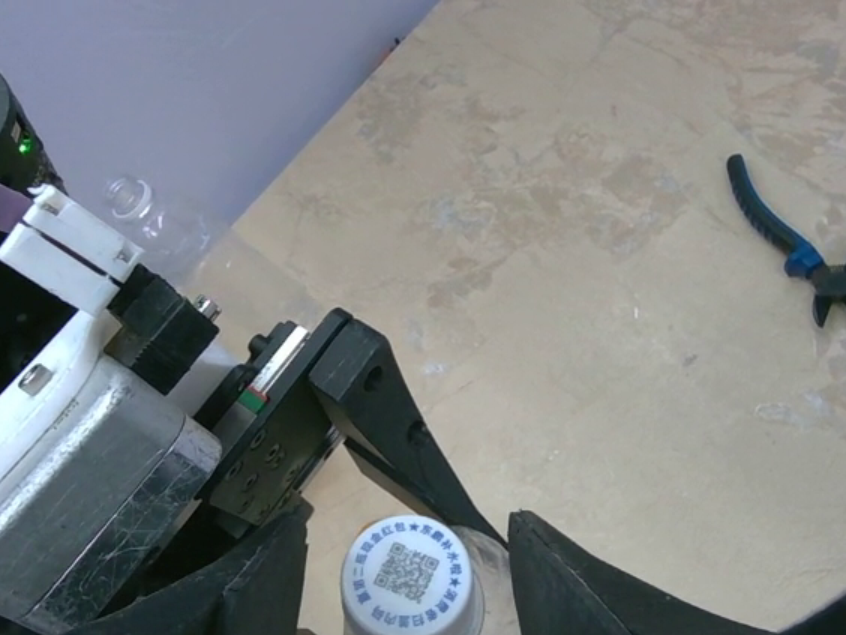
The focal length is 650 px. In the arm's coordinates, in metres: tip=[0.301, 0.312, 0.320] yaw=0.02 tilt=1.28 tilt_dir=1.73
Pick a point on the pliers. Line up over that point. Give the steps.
Pliers: at (837, 284)
Spot straight below the gripper: (406, 528)
Offset right in the image ≈ 0.167 m
Offset up in the image ≈ 0.197 m
Image right, in the arm's axes = (cos(yaw), sin(yaw)) = (cos(0.02), sin(0.02)) = (1.000, 0.020)
Image up, in the arm's axes = (-sin(yaw), cos(yaw)) = (-0.020, 1.000)
Move = offset right × image right + offset up × image up = 0.167 × (1.000, 0.020) + 0.197 × (-0.020, 1.000) = (0.163, 0.200) m
Target = tip + move = (0.301, 0.312) + (0.163, 0.200) = (0.464, 0.512) m
Distance to move = √(0.163² + 0.200²) = 0.258 m
Already lined up (within 0.02 m)? 0.258 ≥ 0.02, so no
